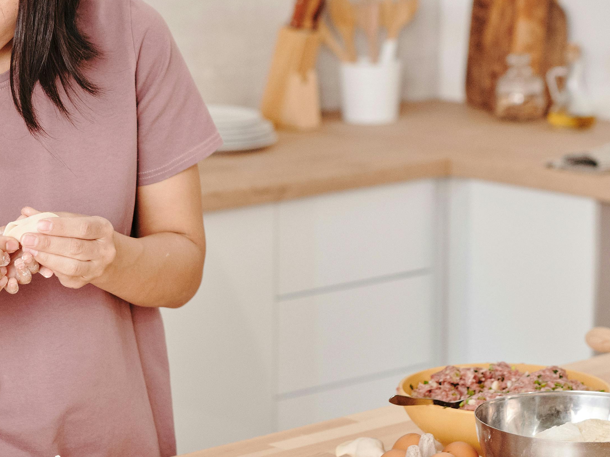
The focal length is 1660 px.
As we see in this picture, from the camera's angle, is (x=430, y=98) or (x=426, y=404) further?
(x=430, y=98)

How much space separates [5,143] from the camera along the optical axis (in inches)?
67.0

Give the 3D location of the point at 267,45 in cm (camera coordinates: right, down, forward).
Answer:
(-9, -43, 388)

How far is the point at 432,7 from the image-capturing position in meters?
4.20

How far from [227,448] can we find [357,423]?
0.55ft

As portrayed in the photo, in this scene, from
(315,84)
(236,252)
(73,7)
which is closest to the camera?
(73,7)

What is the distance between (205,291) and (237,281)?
0.07 meters

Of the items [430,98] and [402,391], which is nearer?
[402,391]

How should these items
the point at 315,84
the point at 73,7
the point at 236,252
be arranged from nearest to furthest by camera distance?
the point at 73,7
the point at 236,252
the point at 315,84

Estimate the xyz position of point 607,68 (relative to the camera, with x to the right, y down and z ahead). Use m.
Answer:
(0.71, -0.38, 3.92)

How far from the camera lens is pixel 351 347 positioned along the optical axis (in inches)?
135

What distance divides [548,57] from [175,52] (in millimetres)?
2315

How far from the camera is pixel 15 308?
1.71m

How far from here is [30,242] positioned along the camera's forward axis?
152 cm

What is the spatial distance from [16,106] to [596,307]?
1.89 meters

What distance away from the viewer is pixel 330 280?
3.34 metres

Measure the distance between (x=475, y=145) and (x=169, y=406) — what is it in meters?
1.85

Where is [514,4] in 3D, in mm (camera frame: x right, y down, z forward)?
(503, -537, 3981)

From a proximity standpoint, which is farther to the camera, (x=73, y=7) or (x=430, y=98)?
(x=430, y=98)

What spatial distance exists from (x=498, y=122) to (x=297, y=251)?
2.74ft

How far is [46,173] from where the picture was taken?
1.71m

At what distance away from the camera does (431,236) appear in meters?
3.52

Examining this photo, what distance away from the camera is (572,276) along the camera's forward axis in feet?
11.1
